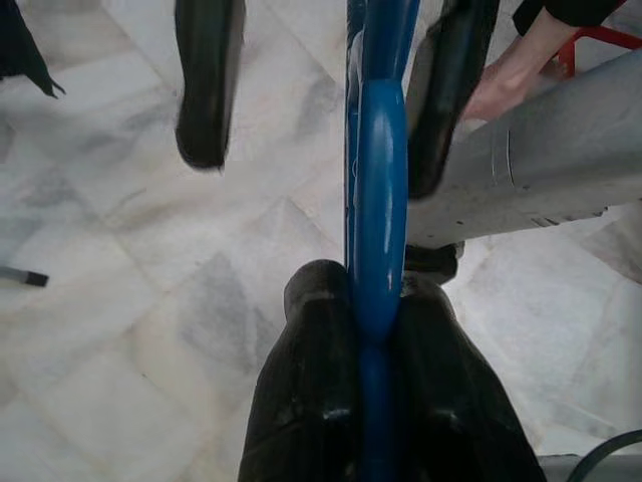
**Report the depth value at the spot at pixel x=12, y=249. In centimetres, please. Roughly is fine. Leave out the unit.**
79

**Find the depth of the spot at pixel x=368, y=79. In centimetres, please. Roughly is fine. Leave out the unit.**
7

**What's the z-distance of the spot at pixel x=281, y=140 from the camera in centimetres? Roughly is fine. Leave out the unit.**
90

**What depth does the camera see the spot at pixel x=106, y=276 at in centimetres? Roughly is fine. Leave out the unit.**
79

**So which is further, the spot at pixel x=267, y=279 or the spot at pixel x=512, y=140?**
spot at pixel x=267, y=279

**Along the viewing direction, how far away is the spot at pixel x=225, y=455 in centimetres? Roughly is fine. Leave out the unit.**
72

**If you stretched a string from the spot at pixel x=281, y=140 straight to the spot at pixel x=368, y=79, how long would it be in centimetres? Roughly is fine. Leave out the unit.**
86

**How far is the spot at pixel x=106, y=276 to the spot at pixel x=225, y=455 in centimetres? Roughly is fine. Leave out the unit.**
40

